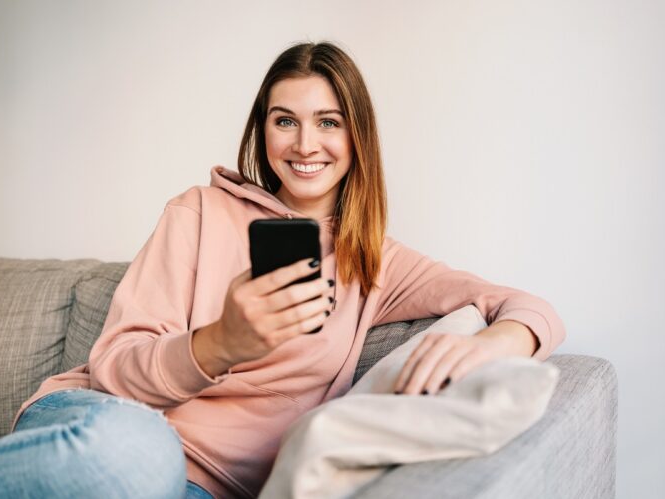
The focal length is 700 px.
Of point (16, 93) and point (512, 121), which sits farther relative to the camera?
point (16, 93)

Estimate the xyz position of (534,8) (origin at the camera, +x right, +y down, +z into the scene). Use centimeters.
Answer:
(44, -52, 153)

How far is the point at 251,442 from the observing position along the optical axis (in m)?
1.14

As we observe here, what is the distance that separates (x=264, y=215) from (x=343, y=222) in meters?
0.15

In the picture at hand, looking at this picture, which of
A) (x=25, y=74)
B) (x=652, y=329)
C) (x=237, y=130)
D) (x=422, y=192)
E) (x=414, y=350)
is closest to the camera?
(x=414, y=350)

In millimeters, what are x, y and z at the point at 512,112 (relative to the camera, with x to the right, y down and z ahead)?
(402, -305, 1561)

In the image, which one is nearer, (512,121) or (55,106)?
(512,121)

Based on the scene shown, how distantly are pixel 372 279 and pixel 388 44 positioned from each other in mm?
697

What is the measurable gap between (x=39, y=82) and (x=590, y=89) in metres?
1.79

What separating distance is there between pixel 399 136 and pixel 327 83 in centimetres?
42

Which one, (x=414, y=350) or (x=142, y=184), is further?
(x=142, y=184)

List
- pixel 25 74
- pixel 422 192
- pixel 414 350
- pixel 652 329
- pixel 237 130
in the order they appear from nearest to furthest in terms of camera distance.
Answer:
pixel 414 350 → pixel 652 329 → pixel 422 192 → pixel 237 130 → pixel 25 74

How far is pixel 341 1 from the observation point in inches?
70.9

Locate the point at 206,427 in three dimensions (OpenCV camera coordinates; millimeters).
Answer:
(-201, 285, 1133)

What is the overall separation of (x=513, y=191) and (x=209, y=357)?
3.05 feet

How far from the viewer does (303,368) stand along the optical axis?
1.20 m

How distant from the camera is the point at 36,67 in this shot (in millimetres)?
2391

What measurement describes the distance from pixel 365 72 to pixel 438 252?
49 cm

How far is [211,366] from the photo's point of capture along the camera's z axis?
87cm

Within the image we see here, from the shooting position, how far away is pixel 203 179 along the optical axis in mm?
2072

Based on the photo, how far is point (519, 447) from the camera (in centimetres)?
82

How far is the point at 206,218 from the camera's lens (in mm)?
1262

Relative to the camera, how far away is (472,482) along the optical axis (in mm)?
721
